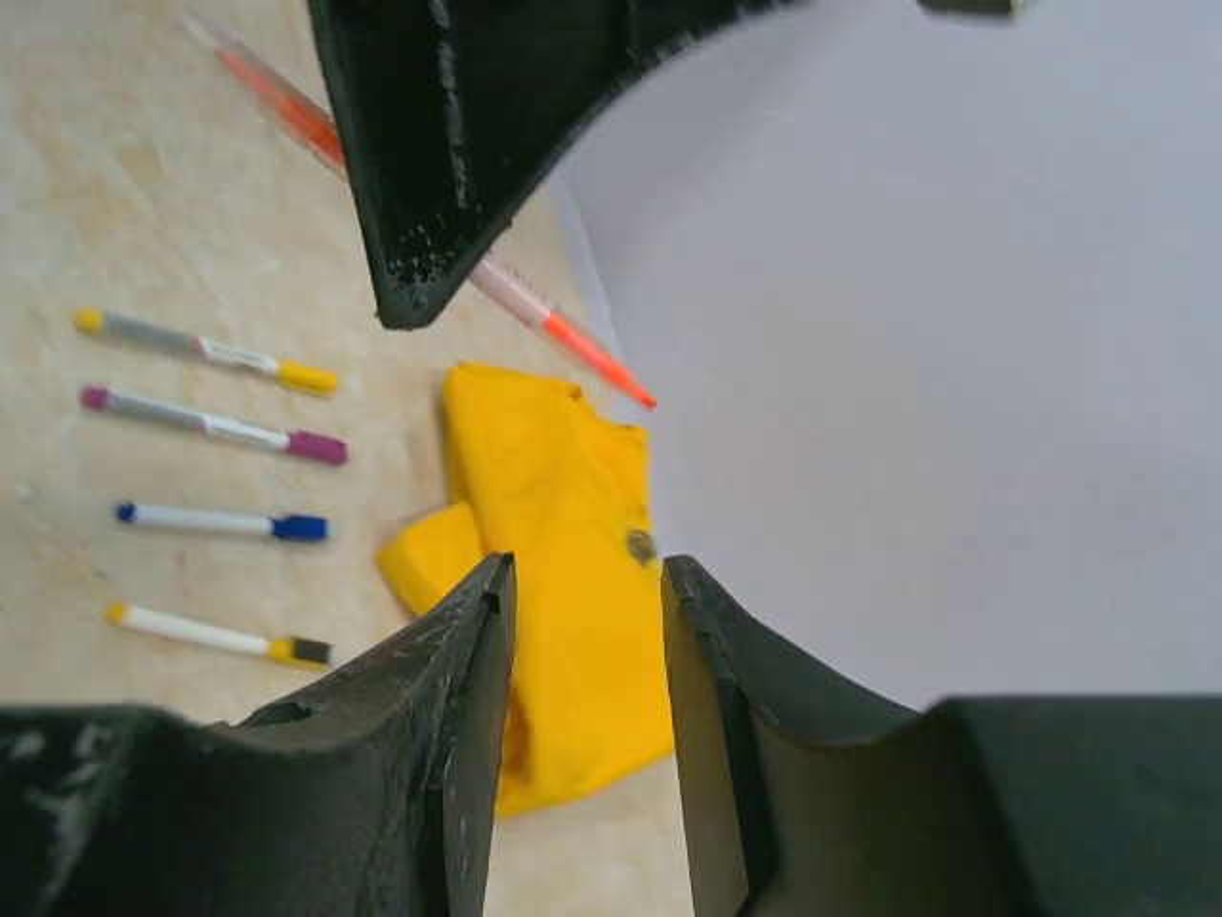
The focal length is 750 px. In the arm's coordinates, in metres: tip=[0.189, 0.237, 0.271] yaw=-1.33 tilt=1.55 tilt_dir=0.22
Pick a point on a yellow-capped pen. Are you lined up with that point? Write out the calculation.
Yellow-capped pen: at (298, 377)
Spot straight below the gripper: (19, 783)
Error right in the image ~ 0.040 m
Error up in the image ~ 0.231 m
Image right, in the arm's axes = (cos(yaw), sin(yaw)) = (cos(-1.33), sin(-1.33)) = (0.238, -0.971)
Image up, in the arm's axes = (-sin(yaw), cos(yaw)) = (0.971, 0.238)
Move = error right * image right + error up * image up = 0.040 * (0.238, -0.971) + 0.231 * (0.971, 0.238) = (0.234, 0.016) m
Goal = tip + move = (0.189, 0.237) + (0.234, 0.016) = (0.423, 0.253) m
Distance to move = sqrt(0.234**2 + 0.016**2) = 0.235 m
Lined up (within 0.02 m)? 0.235 >= 0.02, so no
